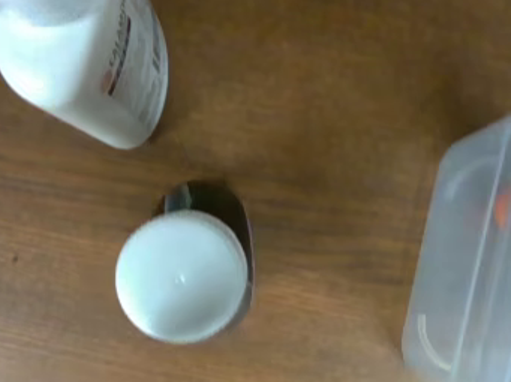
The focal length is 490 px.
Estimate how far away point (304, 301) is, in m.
0.225
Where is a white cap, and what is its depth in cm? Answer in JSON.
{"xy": [183, 262], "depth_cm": 11.0}
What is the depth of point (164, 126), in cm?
21.8
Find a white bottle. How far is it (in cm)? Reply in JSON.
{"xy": [72, 29], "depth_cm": 11.8}
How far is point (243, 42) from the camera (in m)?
0.217
